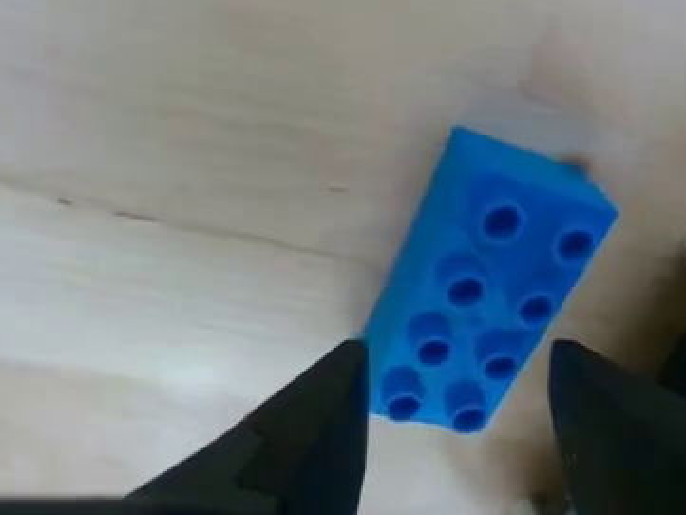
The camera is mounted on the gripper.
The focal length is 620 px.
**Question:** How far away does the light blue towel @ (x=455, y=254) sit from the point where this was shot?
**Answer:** I don't see any light blue towel in this image.

